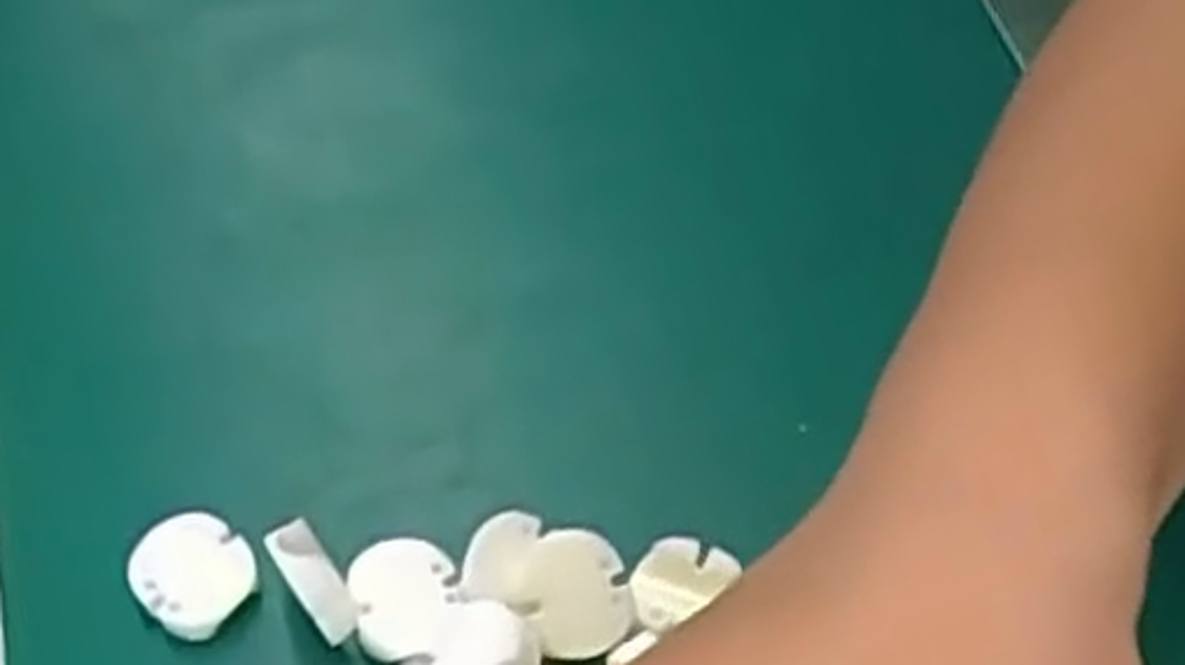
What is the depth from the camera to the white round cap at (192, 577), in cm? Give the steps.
Edges: (230, 526), (148, 616)
Physical size parallel to the image plane ≈ 2.8 cm
Size in pixels = sqrt((230 - 148)^2 + (616 - 526)^2) = 122 px
Focal length ≈ 1650 px
Distance = focal length * physical size / size in pixels = 1650 * 2.8 / 122 = 37.9 cm
